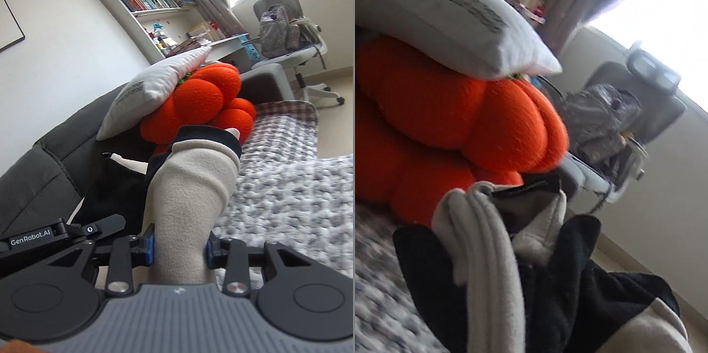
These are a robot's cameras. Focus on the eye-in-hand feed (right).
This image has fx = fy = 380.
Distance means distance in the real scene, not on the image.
Any idea how far pixel x=545, y=51 is from pixel x=542, y=15?
=> Somewhere around 154 centimetres.
Give an estimate of the distance between the orange pumpkin cushion at x=457, y=125 and pixel x=403, y=199.
=> The distance is about 12 centimetres.
At what distance from the camera does the white pillow at x=427, y=14 appear?
=> It's roughly 43 centimetres from the lens.
Depth check: which is nearer the camera, the orange pumpkin cushion at x=457, y=125 or pixel x=623, y=185?
=> I'd say the orange pumpkin cushion at x=457, y=125.
Which is nearer to the camera, would you say: pixel x=403, y=199 or pixel x=630, y=47?
=> Pixel x=403, y=199.
Estimate how far from the lens pixel x=542, y=15 is.
=> Roughly 202 centimetres from the viewpoint.
